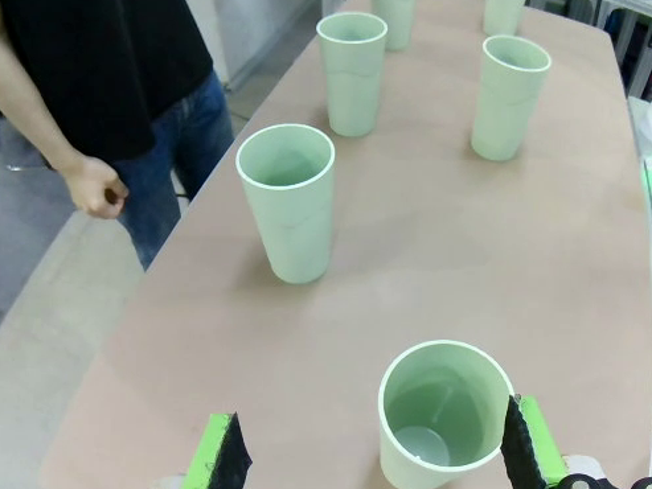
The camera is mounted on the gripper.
point <61, 8> depth:
20.7 inches
point <357, 114> minus point <602, 286> depth:
5.3 inches
distance camera to point <265, 383>:
18.0 inches
point <647, 250> camera range:
21.3 inches
